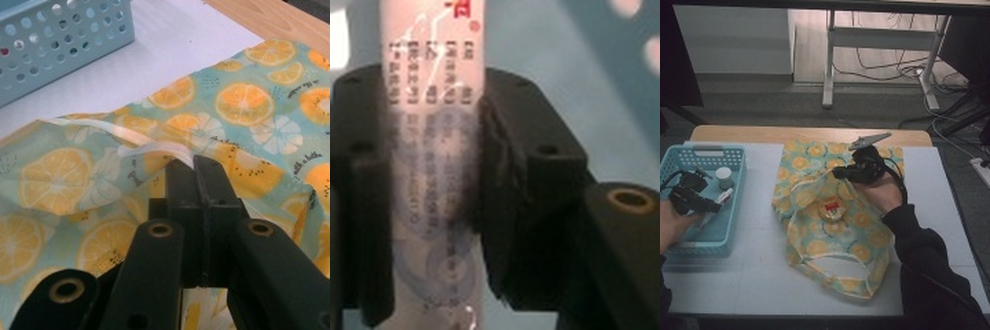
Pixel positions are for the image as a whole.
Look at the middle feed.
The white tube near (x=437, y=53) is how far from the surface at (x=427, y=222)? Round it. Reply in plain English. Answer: Roughly 1 inch in a straight line.
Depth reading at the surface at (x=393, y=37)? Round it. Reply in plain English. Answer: Estimated at 4 inches.
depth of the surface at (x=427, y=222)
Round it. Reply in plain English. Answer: Somewhere near 4 inches.
